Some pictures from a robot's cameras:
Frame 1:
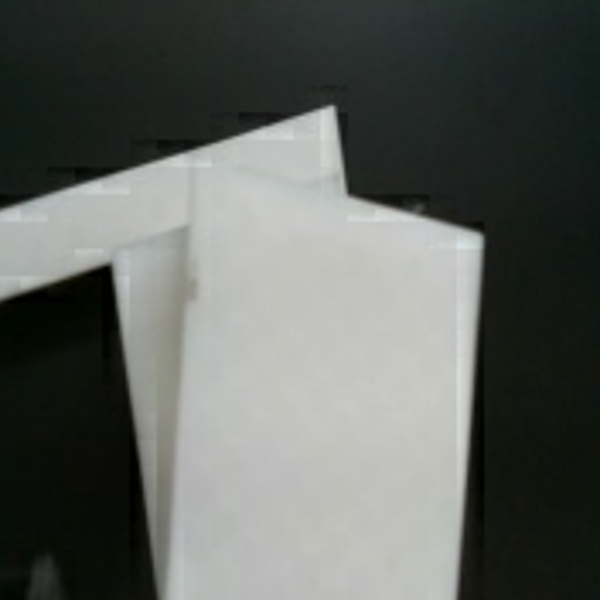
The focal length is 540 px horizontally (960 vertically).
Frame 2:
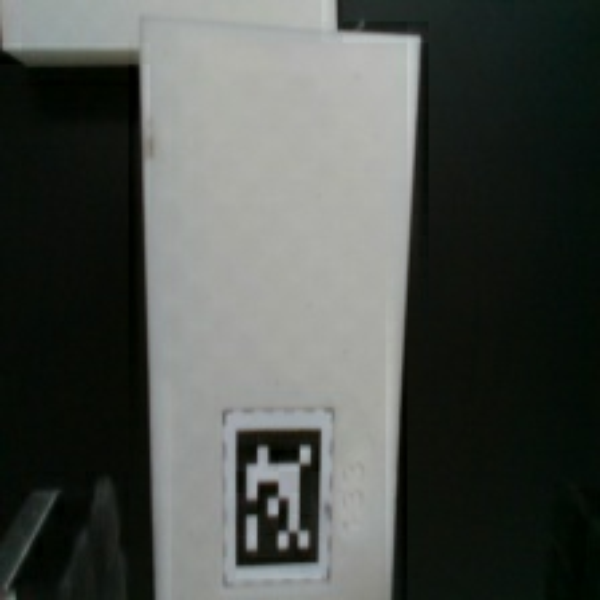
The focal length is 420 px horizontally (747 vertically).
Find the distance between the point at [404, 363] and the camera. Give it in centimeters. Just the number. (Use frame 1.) 11
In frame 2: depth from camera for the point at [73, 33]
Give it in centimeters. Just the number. 21
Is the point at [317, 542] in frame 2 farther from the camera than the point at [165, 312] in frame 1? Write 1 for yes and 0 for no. 0
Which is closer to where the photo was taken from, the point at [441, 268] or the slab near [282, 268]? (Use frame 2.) slab near [282, 268]
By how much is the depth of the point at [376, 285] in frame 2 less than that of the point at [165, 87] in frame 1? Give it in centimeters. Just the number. 17
